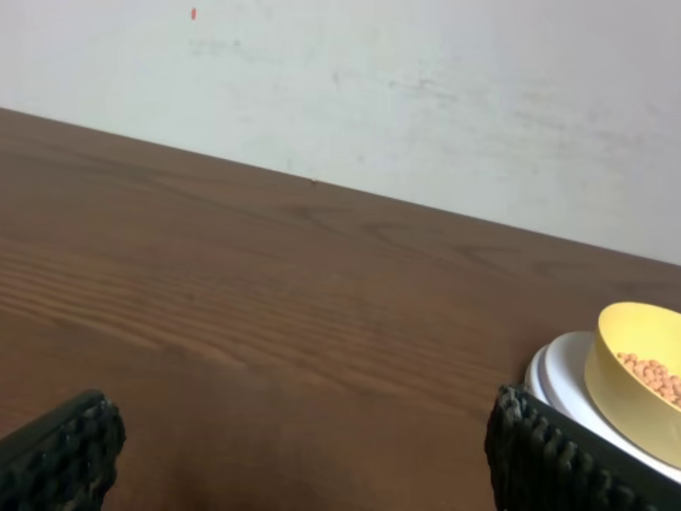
Q: Say how far the surface at (x=484, y=243) is from the white wall seen at (x=419, y=85).
A: 20.4 centimeters
Q: Can you tell how far the white wall seen at (x=419, y=85) is from the camera?
A: 55.0 centimeters
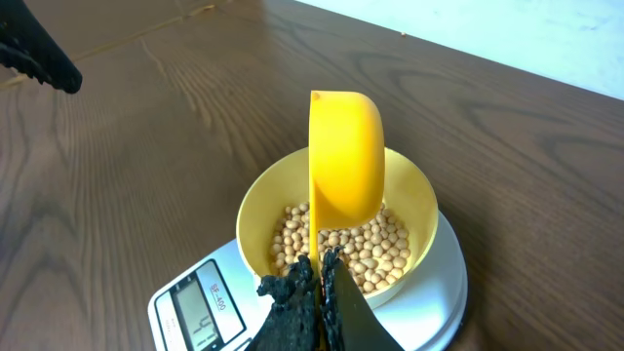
Q: Say how far the surface at (x=31, y=38) is from the surface at (x=253, y=110).
A: 29.5 centimeters
Q: Can you tell how far the surface at (x=65, y=23) is from the camera?
A: 66.7 centimeters
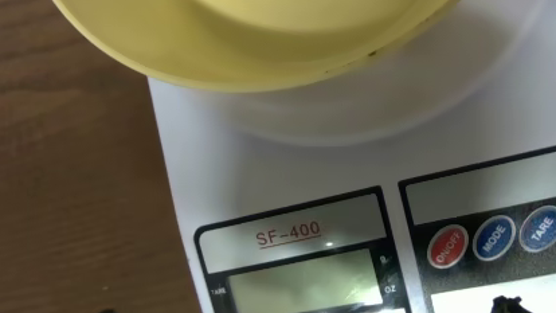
Q: Say how far the surface at (x=476, y=301) is from the white scale seen at (x=521, y=114).
A: 6.1 centimeters
Q: Can you tell how far the white scale seen at (x=521, y=114) is from the camera?
A: 12.9 centimeters
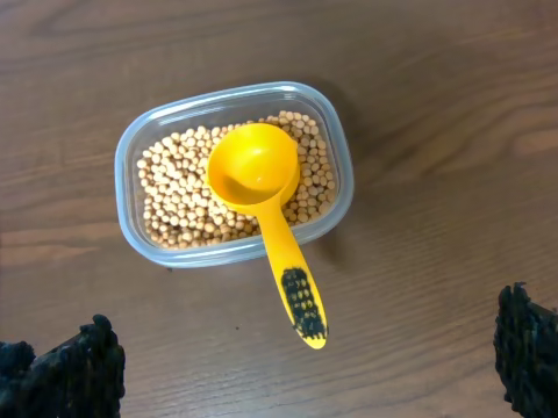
Q: Say how far the surface at (x=406, y=51) is from the surface at (x=1, y=182).
A: 40.2 centimeters
Q: Can you tell how far the surface at (x=49, y=311) is from the camera?
A: 31.9 centimeters
